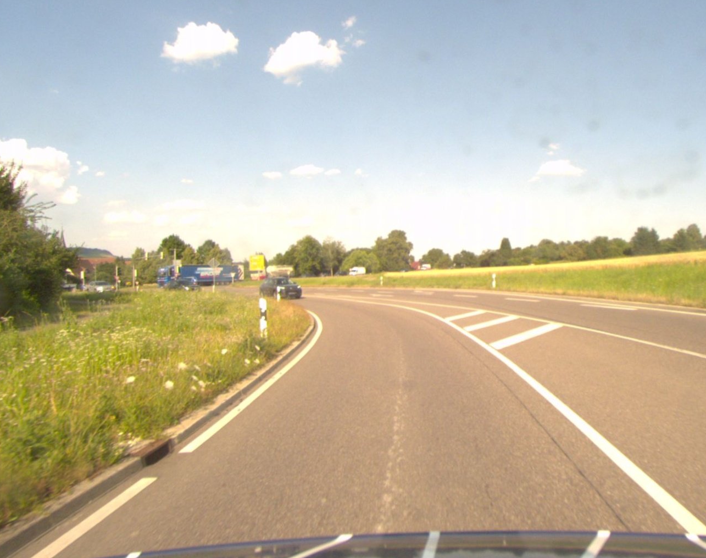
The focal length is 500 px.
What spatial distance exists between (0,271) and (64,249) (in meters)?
15.0

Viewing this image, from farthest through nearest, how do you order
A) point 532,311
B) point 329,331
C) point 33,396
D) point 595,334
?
1. point 532,311
2. point 329,331
3. point 595,334
4. point 33,396

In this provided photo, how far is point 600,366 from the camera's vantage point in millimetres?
7614

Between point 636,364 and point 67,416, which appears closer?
point 67,416

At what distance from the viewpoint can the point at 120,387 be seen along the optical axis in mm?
7030

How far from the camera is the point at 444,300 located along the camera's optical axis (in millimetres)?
26633

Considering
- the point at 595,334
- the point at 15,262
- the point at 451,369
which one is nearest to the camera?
the point at 451,369

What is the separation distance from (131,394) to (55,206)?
63.2 feet

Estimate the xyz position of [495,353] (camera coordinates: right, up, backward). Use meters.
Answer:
(2.89, -1.47, -9.42)

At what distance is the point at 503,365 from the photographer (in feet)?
27.2

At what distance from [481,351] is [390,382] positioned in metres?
2.97

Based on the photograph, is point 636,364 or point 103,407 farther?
point 636,364

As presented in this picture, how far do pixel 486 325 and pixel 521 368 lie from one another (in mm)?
6356

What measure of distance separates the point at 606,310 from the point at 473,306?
6.22 meters

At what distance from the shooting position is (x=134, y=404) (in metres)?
5.91

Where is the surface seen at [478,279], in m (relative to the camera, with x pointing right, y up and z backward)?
(10.58, -0.07, -39.11)

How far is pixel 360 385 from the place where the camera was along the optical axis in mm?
7686

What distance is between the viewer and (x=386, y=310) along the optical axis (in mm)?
22495

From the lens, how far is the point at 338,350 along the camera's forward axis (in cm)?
1163

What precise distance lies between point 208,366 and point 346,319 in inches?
460

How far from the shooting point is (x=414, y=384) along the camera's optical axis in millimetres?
7524

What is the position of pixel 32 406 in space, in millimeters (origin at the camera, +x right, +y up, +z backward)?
(-3228, -1330, -5884)

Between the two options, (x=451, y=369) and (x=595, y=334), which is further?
(x=595, y=334)
